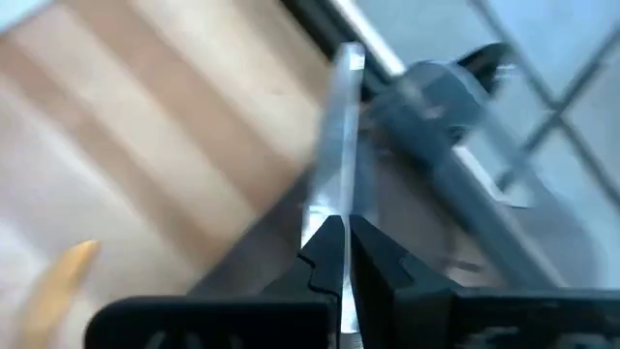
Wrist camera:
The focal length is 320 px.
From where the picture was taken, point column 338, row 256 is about 0.074 metres away.
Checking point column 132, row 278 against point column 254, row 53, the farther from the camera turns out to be point column 254, row 53.
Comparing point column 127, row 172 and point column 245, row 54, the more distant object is point column 245, row 54.
